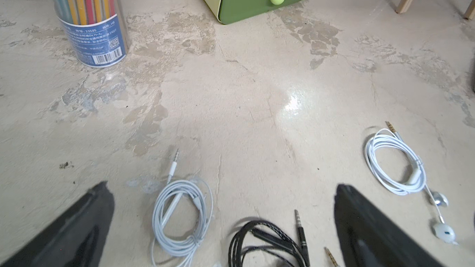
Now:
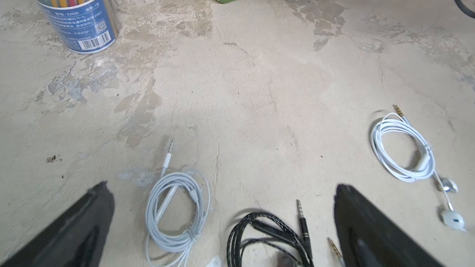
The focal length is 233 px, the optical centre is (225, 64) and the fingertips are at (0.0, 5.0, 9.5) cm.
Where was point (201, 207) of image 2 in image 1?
[204, 214]
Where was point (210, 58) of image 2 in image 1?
[213, 74]
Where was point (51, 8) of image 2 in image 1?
[72, 25]
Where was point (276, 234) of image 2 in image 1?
[275, 242]
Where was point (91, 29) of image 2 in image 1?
[105, 45]
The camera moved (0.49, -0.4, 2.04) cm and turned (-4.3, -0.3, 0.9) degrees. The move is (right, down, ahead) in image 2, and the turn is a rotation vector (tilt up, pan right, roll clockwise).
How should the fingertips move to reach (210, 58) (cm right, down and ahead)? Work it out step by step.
In image 1: (213, 74)
Lens distortion: small
Corrected for the turn = (213, 74) rotated by (4.3, 0.3, -0.9) degrees = (214, 57)
Parallax in x = 214 - 210 = 4 px, too small to triangulate
Estimated depth ≈ 29.4 cm
Right of the camera = (x - centre x) · depth / focal length = (210 - 225) · 29.4 / 233 = -1.9 cm
Down from the camera = (y - centre y) · depth / focal length = (58 - 64) · 29.4 / 233 = -0.8 cm
From the fingertips = (right, down, depth) - fingertips = (-1.9, -0.8, 29.4) - (0.0, 5.0, 9.5) = (-1.9, -5.8, 19.9) cm
Between the fingers? no
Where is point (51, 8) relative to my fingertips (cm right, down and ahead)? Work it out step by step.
In image 1: (72, 25)
Lens distortion: small
Corrected for the turn = (72, 25) rotated by (4.3, 0.3, -0.9) degrees = (71, 9)
Parallax in x = 71 - 51 = 20 px
Pixels from centre = 71 - 225 = -154 px
Depth = (focal length · move right - pixels from centre · move ahead) / parallax = (233 · 0.49 - (-154) · 2.04) / 20 = (114.17 - (-314.16)) / 20 = 428.33 / 20 = 21.4 cm
Right of the camera ≈ -16.0 cm
Down from the camera ≈ -4.8 cm
From the fingertips = (right, down, depth) - fingertips = (-16.0, -4.8, 21.4) - (0.0, 5.0, 9.5) = (-16.0, -9.8, 11.9) cm
Between the fingers? no
